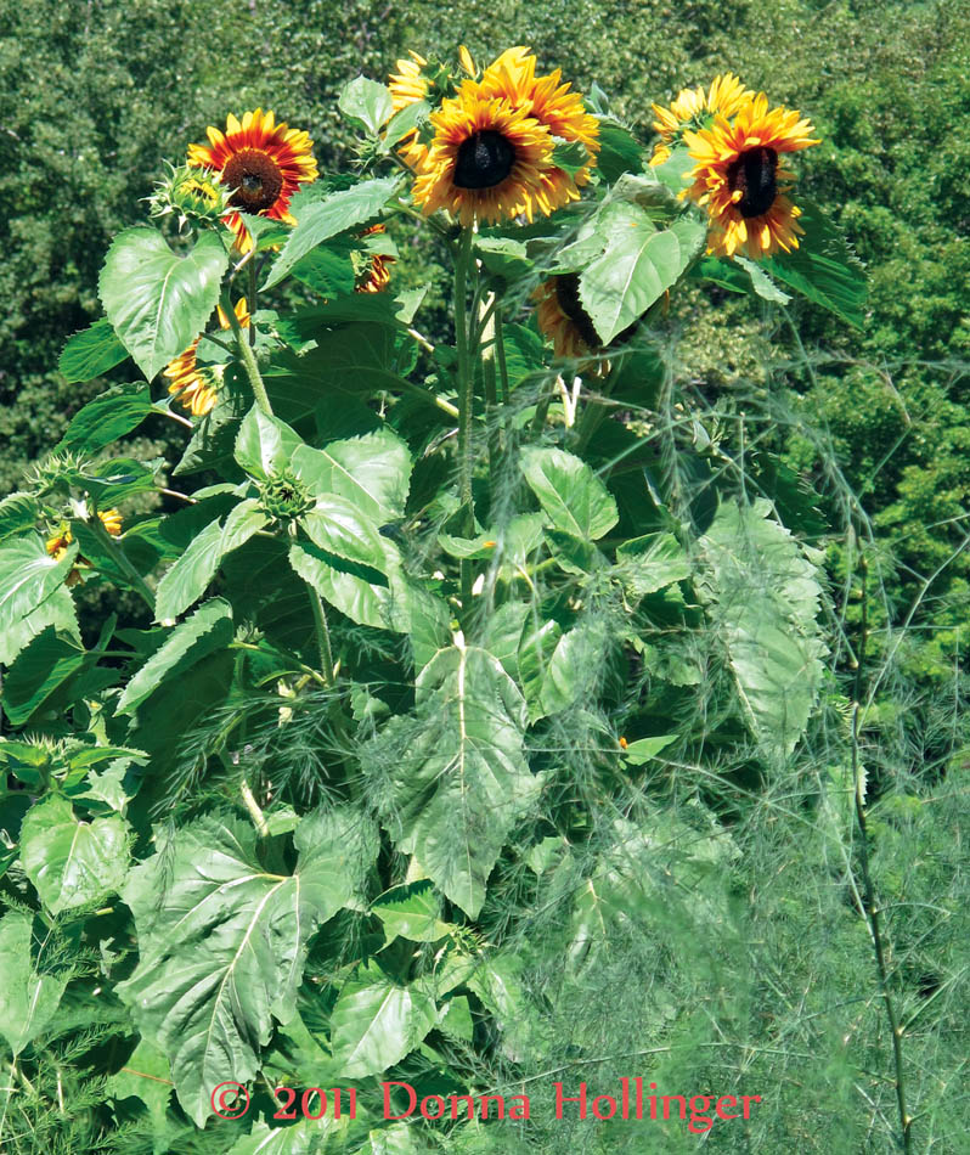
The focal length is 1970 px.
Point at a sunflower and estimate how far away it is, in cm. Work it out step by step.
Pixel: (551, 117)
Edge pixels: (512, 48), (577, 198)
Size in the image = √((577 - 512)² + (198 - 48)²) = 163 px
Physical size ≈ 14.0 cm
Depth = focal length × physical size / size in the image = 1970 × 14.0 / 163 = 169.2 cm
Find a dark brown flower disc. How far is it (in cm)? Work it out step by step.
Pixel: (754, 180)
Edge pixels: (750, 217), (757, 148)
Size in the image = √((757 - 750)² + (217 - 148)²) = 69 px
Physical size ≈ 5.7 cm
Depth = focal length × physical size / size in the image = 1970 × 5.7 / 69 = 162.7 cm
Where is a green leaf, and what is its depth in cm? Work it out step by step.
Pixel: (232, 940)
Edge pixels: (171, 1076), (317, 811)
Size in the image = √((317 - 171)² + (1076 - 811)²) = 303 px
Physical size ≈ 24.7 cm
Depth = focal length × physical size / size in the image = 1970 × 24.7 / 303 = 160.6 cm
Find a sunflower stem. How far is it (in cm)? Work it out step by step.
Pixel: (466, 399)
Edge pixels: (462, 231), (466, 607)
Size in the image = √((466 - 462)² + (607 - 231)²) = 376 px
Physical size ≈ 32.0 cm
Depth = focal length × physical size / size in the image = 1970 × 32.0 / 376 = 167.7 cm
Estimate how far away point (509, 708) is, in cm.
154.9
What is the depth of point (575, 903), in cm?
151.8
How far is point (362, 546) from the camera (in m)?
1.540
